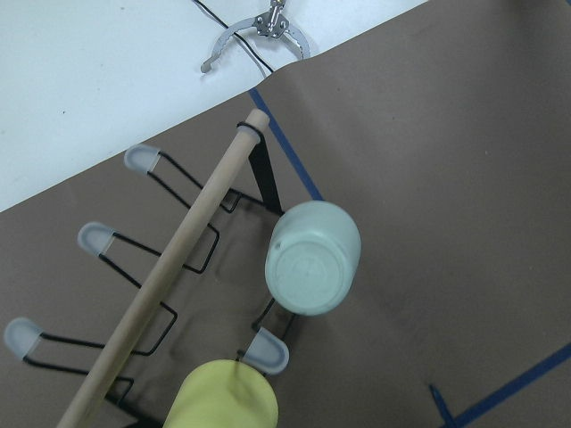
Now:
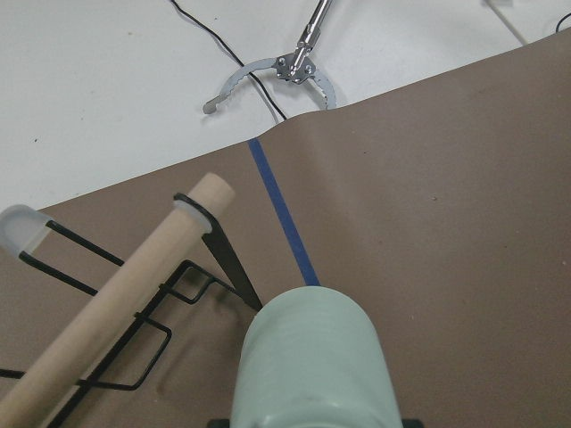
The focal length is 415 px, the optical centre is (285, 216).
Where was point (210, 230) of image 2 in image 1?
moved
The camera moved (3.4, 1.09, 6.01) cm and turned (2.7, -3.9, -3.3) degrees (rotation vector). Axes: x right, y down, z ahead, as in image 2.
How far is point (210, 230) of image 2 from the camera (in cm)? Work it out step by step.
Match in image 1: it moved, so can't triangulate
Estimated depth ≈ 14.7 cm
